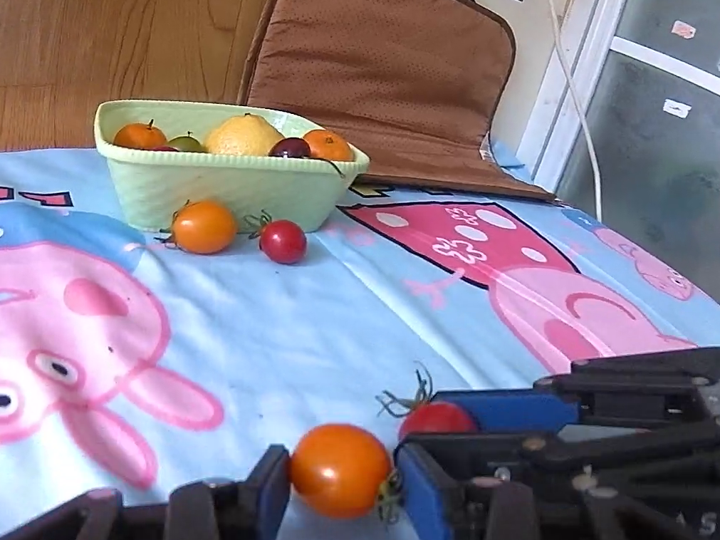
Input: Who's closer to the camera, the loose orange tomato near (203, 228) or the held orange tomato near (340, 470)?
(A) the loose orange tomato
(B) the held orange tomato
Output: B
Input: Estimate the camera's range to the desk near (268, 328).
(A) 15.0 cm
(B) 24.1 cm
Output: B
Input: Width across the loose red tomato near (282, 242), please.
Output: 2.7 cm.
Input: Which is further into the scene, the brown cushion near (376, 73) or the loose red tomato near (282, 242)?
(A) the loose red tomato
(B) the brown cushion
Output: B
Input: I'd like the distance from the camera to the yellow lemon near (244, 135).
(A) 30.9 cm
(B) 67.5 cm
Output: A
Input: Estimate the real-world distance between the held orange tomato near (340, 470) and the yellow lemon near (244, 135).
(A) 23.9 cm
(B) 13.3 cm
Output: A
